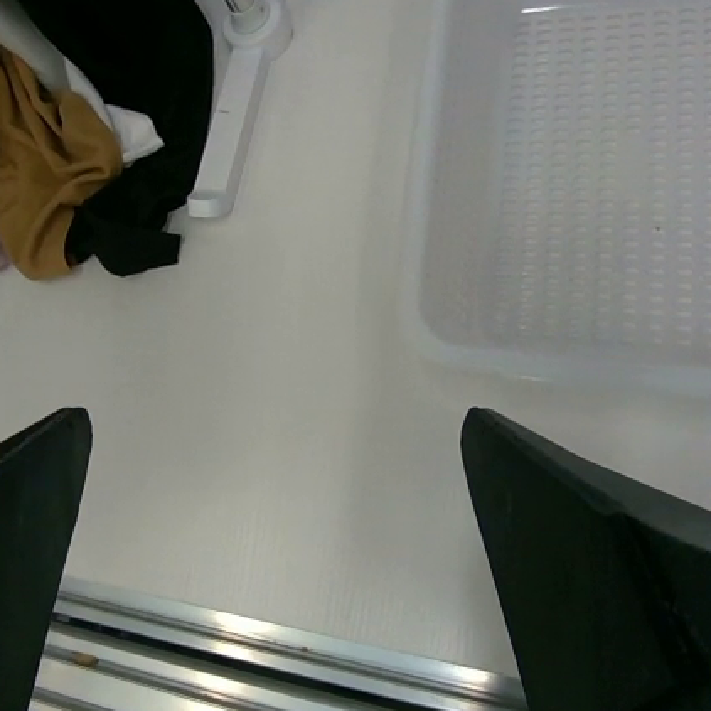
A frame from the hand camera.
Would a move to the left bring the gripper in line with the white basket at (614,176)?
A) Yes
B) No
B)
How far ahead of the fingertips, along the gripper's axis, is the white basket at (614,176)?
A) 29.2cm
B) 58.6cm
A)
